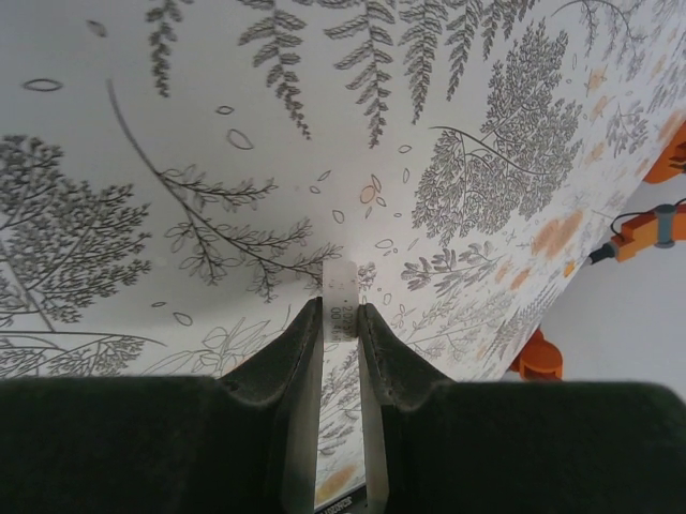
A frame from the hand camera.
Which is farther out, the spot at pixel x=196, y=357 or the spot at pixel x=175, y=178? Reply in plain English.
The spot at pixel x=196, y=357, I'd say.
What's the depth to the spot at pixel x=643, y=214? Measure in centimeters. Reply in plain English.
Approximately 46.5 cm.
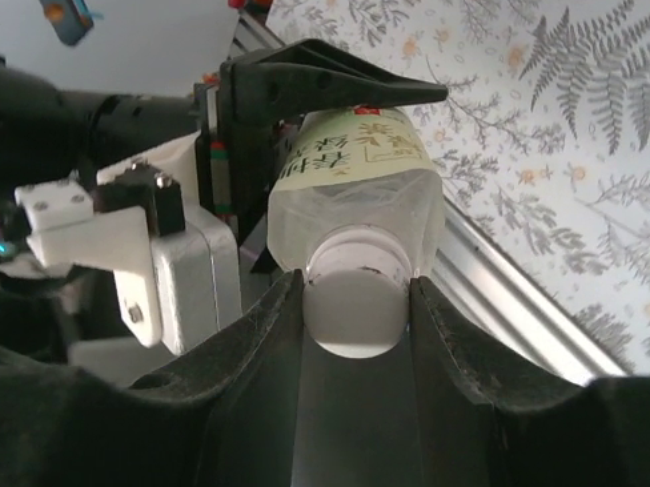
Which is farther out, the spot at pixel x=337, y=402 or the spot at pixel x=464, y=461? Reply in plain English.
The spot at pixel x=337, y=402, I'd say.
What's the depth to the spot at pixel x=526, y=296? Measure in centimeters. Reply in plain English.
Approximately 41.5 cm.
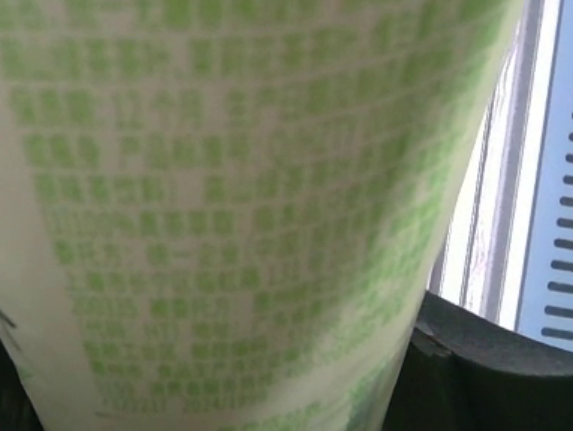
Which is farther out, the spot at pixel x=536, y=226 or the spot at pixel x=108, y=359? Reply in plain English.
The spot at pixel x=536, y=226, I'd say.
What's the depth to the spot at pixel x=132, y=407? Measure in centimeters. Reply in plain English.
Approximately 6.9 cm.
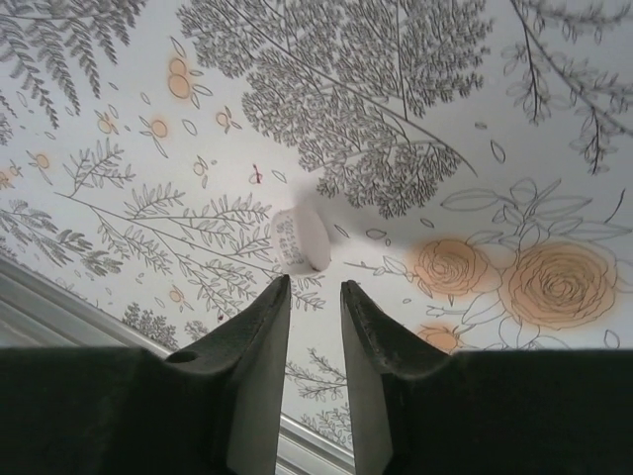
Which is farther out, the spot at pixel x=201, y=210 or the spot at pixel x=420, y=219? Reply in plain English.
The spot at pixel x=201, y=210, I'd say.
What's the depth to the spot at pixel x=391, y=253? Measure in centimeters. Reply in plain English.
Approximately 17.0 cm.
